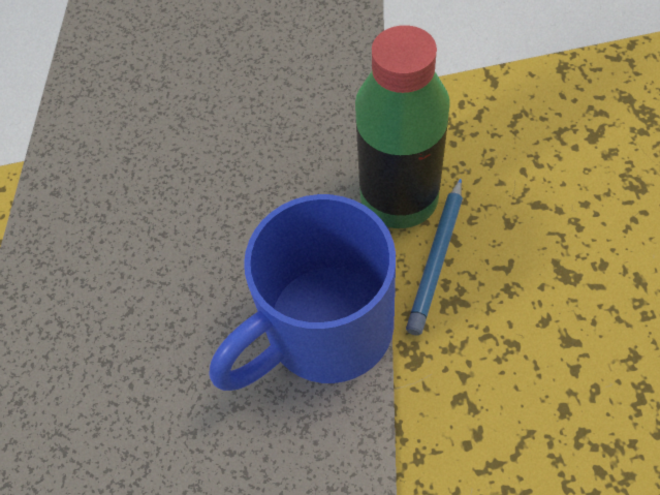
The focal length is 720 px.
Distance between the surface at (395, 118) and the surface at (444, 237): 4 in
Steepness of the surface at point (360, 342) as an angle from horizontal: 90°
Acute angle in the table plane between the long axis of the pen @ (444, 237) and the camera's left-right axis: 71°
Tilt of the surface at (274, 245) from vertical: 0°
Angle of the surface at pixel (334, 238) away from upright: 0°
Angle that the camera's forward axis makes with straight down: 29°
